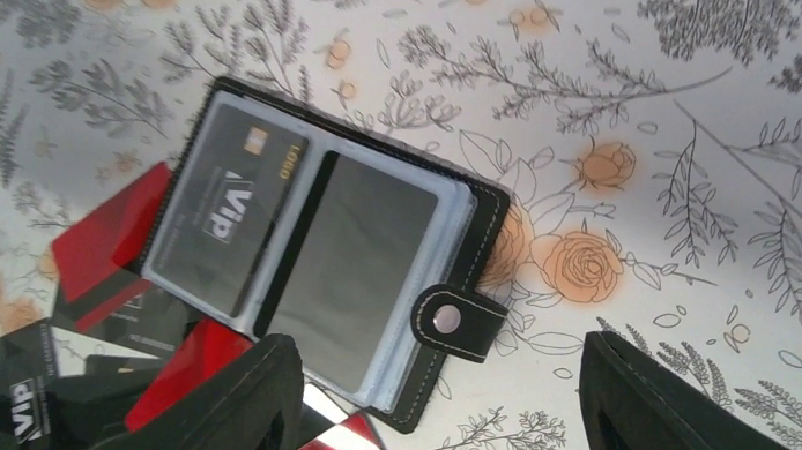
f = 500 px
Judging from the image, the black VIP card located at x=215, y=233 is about 8.5 cm long.
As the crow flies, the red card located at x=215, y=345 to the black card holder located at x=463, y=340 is 12.7 cm.
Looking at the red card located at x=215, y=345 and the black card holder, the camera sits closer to the black card holder.
